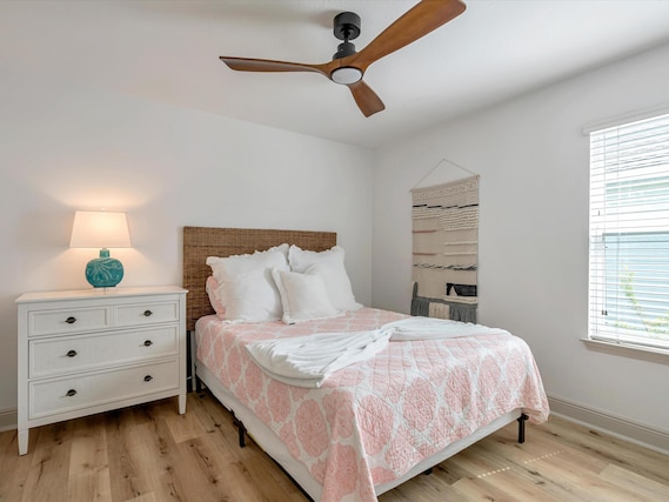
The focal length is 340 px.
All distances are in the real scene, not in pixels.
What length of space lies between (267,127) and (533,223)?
2524 millimetres

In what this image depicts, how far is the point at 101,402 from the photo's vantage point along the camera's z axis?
85.6 inches

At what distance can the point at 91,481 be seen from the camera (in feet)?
5.65

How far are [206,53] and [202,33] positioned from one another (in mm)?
198

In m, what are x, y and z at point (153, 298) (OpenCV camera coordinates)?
(-1.26, 0.33, 2.36)

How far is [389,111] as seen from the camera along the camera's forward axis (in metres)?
3.04

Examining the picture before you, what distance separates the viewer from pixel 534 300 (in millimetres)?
2683

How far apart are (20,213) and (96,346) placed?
1.10m

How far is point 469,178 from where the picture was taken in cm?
312

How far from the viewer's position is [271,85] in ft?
8.27

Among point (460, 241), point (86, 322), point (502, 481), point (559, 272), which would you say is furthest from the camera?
point (460, 241)

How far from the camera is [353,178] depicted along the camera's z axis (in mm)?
4068

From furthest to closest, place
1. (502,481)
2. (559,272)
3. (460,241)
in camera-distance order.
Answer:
1. (460,241)
2. (559,272)
3. (502,481)

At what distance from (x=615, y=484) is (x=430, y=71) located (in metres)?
2.59

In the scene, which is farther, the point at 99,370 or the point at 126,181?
the point at 126,181

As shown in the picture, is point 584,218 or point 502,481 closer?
point 502,481

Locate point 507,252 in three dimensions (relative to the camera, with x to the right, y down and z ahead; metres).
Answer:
(1.41, 0.01, 2.85)

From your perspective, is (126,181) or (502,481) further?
(126,181)

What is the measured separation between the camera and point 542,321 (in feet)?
8.64

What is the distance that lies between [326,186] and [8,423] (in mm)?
3226

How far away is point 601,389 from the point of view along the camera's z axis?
2.33 metres

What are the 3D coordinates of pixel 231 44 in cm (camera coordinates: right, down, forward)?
(-61, -122, 202)

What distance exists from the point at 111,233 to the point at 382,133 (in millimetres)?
2663
